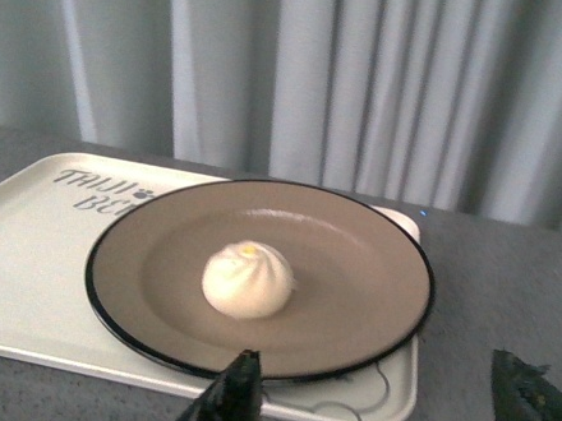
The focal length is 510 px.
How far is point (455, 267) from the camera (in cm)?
46.9
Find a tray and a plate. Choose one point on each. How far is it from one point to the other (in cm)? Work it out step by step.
Tray: at (1, 260), depth ≈ 39.5 cm
Plate: at (359, 302), depth ≈ 36.4 cm
Gap in the image plane ≈ 28.0 cm
Depth gap = 39.5 − 36.4 = 3.1 cm
Distance = √(gap in the image plane² + depth gap²) = √(28.0² + 3.1²) = 28.2 cm
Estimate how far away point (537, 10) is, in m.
0.45
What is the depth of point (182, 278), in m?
0.36
